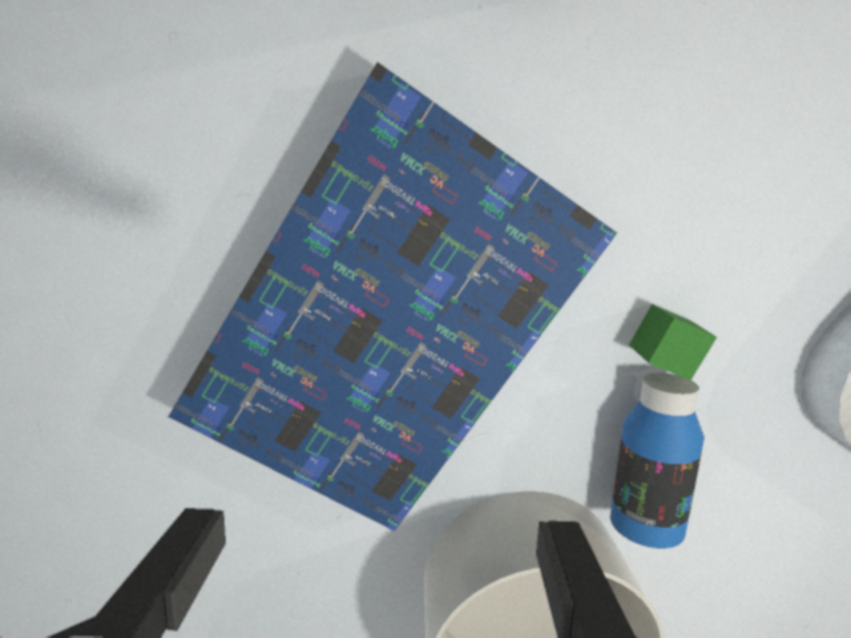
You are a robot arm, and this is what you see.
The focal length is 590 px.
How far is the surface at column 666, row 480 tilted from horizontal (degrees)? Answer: 12
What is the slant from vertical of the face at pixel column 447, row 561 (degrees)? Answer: 2
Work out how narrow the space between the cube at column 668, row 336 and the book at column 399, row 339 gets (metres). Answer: 0.055
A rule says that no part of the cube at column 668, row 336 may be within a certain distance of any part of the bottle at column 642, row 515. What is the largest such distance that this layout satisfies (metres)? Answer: 0.004
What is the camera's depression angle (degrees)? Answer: 71
